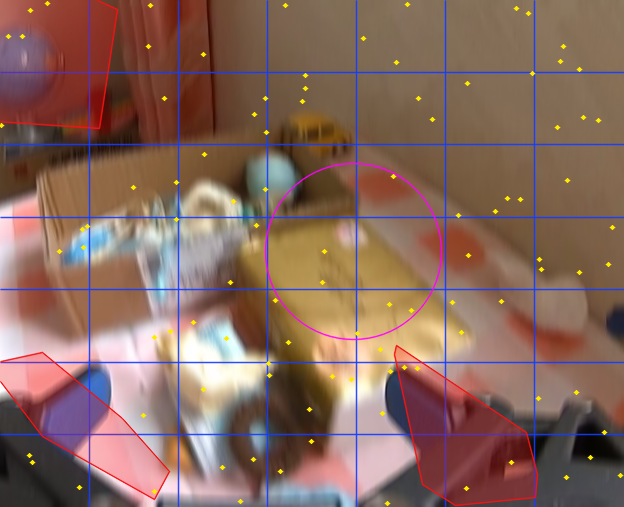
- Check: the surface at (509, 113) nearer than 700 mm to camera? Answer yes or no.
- yes
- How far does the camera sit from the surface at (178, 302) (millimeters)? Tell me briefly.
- 318 mm.
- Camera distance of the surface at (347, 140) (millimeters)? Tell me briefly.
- Roughly 538 mm.
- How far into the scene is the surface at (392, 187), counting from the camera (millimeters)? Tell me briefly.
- Depth: 483 mm.
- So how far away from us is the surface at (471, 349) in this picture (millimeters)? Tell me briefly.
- Maybe 253 mm.
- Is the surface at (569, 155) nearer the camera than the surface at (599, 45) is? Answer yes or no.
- no
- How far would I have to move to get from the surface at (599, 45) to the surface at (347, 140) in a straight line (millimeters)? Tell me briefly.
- Approximately 315 mm.
